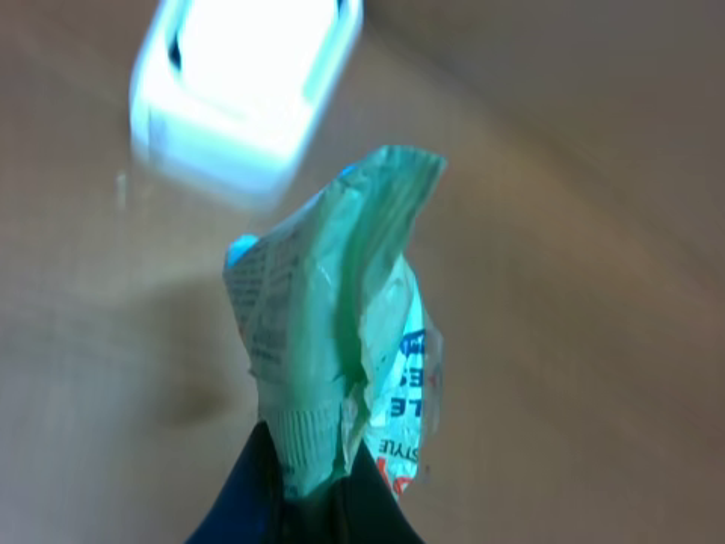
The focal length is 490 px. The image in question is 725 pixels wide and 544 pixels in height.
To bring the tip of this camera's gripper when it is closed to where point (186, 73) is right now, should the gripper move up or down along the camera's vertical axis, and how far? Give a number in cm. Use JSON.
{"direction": "up", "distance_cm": 13.2}

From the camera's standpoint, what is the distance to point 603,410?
0.368 metres

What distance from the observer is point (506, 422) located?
1.108 ft

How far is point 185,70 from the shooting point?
23.2 cm

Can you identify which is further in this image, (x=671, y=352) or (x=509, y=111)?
(x=671, y=352)

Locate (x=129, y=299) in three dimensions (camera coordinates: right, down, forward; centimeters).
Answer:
(-13.2, 1.6, 26.5)

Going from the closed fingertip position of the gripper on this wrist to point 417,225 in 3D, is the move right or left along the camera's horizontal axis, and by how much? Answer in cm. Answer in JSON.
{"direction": "right", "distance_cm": 4.6}

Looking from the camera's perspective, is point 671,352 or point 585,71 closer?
point 585,71

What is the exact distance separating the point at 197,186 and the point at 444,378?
200 mm

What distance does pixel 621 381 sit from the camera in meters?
0.379

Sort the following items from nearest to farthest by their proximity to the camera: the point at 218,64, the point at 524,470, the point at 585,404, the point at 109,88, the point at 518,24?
the point at 218,64
the point at 109,88
the point at 518,24
the point at 524,470
the point at 585,404

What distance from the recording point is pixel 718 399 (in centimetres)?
41.0

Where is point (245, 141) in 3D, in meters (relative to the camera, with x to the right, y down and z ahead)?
(-0.060, -0.066, 0.244)

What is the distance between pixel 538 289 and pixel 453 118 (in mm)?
139

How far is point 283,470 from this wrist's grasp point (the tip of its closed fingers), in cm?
2.1

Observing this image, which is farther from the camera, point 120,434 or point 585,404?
point 585,404

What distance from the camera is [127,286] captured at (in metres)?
0.266

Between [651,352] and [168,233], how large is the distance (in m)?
0.363

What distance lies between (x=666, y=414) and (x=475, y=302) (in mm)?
179

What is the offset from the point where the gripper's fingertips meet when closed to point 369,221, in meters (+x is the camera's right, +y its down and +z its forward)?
(0.011, -0.043, -0.007)

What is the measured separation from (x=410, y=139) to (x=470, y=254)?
0.091 m

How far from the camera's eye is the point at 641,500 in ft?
1.199

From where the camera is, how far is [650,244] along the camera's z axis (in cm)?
40.3

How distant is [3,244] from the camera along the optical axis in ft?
0.807

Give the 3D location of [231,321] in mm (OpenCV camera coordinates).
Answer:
(-78, 29, 284)

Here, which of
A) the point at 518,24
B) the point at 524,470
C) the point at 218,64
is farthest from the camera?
the point at 524,470

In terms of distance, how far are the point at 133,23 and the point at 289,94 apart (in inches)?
5.27
